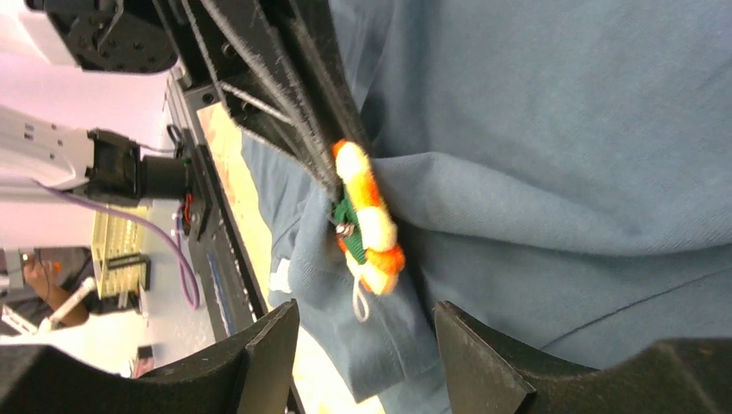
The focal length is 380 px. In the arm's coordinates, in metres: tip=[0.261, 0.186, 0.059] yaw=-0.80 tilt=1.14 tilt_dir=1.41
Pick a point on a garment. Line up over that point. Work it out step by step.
Garment: pixel (545, 107)
Spot straight below the gripper: (448, 292)
Gap right in the image ≈ 0.051 m
Gap up in the image ≈ 0.074 m
Image right, in the arm's axes = (cos(yaw), sin(yaw)) = (cos(-0.80), sin(-0.80)) = (0.697, -0.717)
Image up, in the arm's axes = (-sin(yaw), cos(yaw)) = (0.717, 0.697)
Move = gap right · image right + gap up · image up = 0.051 · (0.697, -0.717) + 0.074 · (0.717, 0.697) = (0.089, 0.015) m
Target = tip + move = (0.261, 0.186) + (0.089, 0.015) = (0.350, 0.201) m
Distance to move = √(0.089² + 0.015²) = 0.090 m
Already lined up (within 0.02 m)? 0.090 ≥ 0.02, so no
